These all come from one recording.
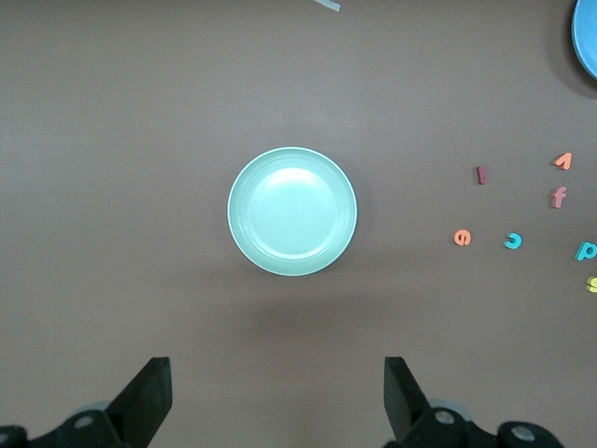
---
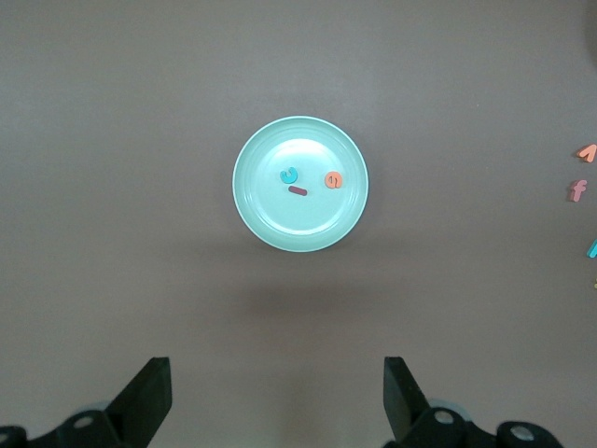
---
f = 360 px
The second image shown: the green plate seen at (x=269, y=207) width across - 19.9 cm.
